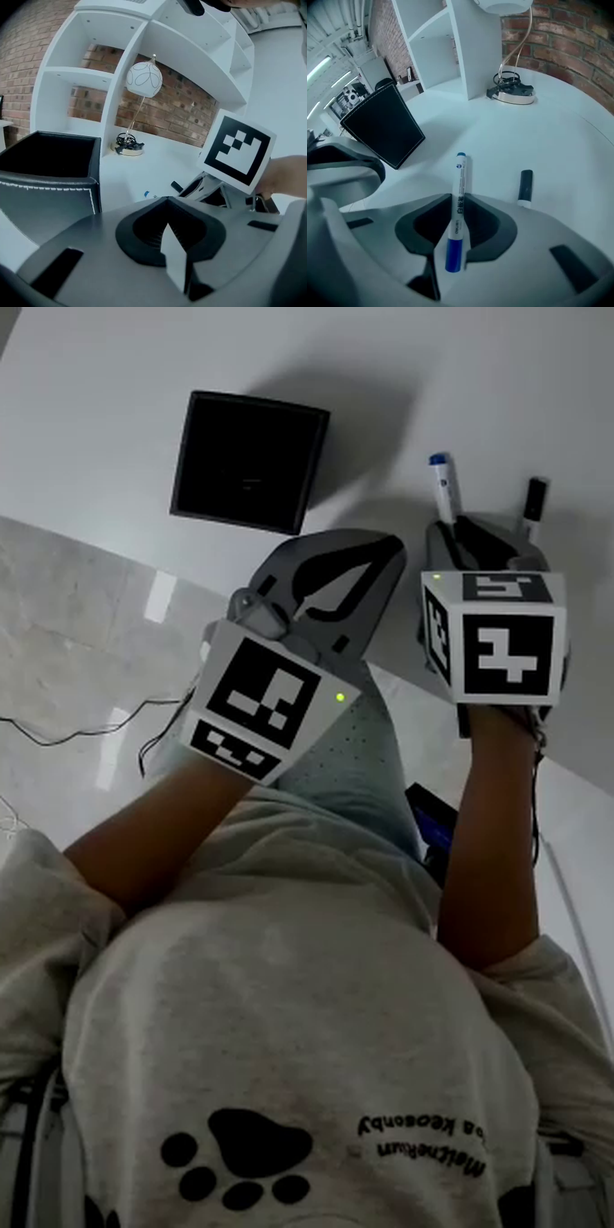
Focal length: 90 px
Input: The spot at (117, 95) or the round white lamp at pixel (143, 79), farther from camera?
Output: spot at (117, 95)
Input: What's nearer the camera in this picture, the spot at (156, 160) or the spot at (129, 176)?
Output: spot at (129, 176)
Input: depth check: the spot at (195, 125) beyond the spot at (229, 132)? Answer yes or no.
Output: yes
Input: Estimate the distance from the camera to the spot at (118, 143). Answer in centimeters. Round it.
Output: 37
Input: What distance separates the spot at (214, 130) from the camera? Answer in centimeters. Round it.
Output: 7
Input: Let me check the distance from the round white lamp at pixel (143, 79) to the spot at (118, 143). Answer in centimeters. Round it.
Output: 26
